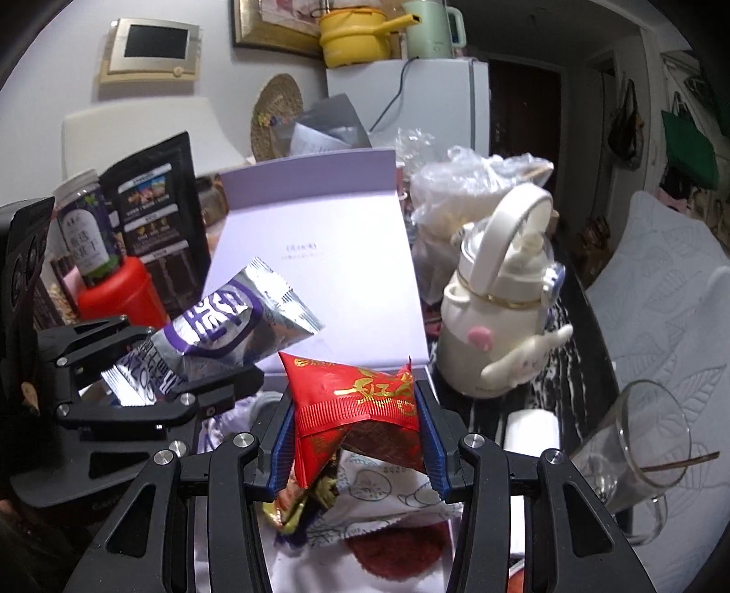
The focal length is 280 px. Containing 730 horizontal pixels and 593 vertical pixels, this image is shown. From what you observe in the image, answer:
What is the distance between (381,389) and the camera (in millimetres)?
105

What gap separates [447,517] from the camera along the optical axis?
0.374 feet

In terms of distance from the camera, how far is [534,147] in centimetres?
245.2

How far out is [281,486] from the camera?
7.2 centimetres

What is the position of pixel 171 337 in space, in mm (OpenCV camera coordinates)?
(-88, 12, 110)

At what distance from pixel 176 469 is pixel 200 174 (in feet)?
1.581

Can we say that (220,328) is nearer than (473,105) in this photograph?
Yes

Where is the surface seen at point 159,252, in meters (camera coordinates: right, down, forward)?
(-0.253, -0.074, 0.286)

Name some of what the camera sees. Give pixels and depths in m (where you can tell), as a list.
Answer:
- white kettle-shaped bottle (502, 314): 0.186 m
- grey quilted cloth (675, 292)
- tipped glass mug (639, 451)
- black pouch (154, 205): 0.262 m
- jar (86, 232)

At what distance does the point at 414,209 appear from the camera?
0.315 m

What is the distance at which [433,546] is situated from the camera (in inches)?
4.79

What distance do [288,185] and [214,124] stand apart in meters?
0.351

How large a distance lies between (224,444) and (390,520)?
9.6 cm

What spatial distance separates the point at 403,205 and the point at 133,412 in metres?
0.335

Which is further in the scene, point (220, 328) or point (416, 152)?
point (416, 152)

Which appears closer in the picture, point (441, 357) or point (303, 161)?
point (441, 357)

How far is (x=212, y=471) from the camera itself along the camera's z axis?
6.1 cm

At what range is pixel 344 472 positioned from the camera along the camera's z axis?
0.139 meters
